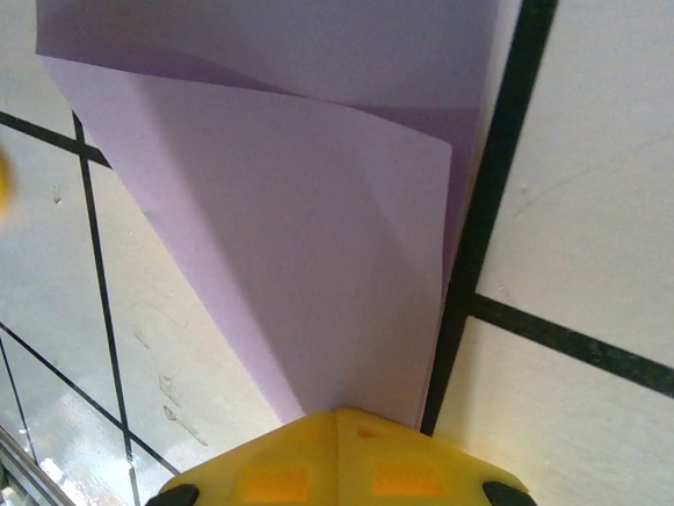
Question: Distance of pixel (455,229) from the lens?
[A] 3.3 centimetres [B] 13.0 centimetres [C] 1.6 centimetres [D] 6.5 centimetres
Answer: D

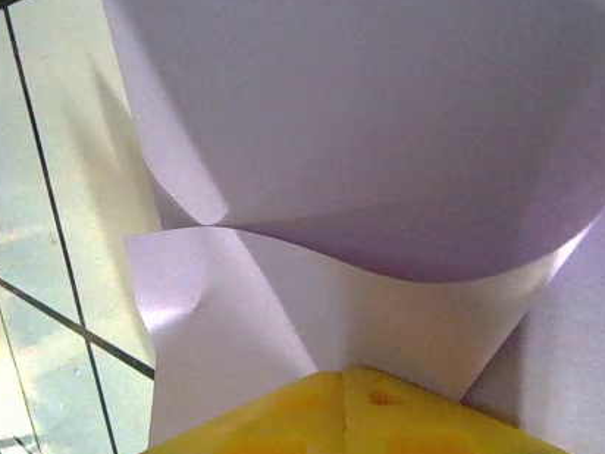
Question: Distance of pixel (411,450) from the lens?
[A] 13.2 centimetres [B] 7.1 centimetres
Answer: B

